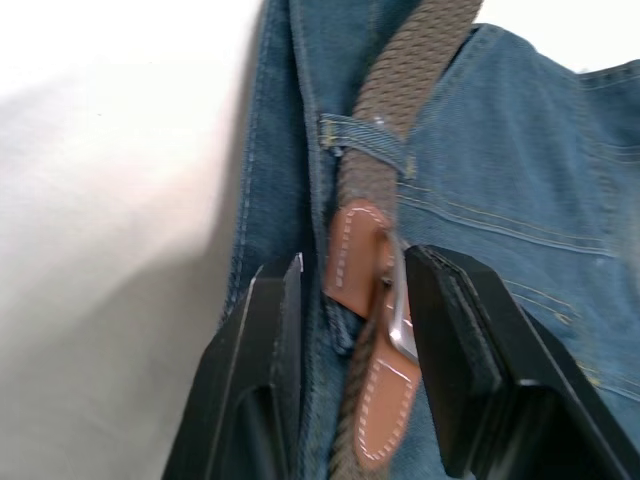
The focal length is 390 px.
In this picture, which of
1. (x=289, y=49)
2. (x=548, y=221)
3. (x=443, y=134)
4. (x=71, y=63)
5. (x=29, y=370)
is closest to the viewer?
(x=29, y=370)

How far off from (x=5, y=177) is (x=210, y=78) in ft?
0.228

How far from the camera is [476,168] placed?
199mm

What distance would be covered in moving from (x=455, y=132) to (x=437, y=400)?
154 millimetres

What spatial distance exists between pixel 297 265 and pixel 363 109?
6.7cm

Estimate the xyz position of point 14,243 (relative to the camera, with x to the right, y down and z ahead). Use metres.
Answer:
(-0.080, 0.002, 0.101)

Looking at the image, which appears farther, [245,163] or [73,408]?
[245,163]

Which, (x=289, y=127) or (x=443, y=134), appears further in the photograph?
(x=443, y=134)

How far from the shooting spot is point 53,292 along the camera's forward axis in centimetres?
10.2

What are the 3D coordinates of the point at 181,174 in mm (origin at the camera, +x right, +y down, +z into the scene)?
(-45, -20, 126)

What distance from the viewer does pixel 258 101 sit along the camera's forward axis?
13.2cm

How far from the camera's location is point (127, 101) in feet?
0.404

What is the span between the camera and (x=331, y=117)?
0.129 m

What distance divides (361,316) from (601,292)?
20.3 cm

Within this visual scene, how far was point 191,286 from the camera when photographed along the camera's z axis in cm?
11.9

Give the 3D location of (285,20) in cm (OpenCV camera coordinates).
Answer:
(-1.4, -8.0, 14.4)

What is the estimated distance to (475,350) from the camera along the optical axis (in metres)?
0.061

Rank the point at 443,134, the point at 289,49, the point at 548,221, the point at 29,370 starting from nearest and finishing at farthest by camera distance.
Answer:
the point at 29,370 < the point at 289,49 < the point at 443,134 < the point at 548,221

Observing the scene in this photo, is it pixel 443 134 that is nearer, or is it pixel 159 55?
pixel 159 55

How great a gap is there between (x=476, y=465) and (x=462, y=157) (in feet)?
0.515

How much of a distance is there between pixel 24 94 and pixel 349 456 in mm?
134

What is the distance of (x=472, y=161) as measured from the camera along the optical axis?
19.8 centimetres

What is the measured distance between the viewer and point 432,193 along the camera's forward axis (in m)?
0.173
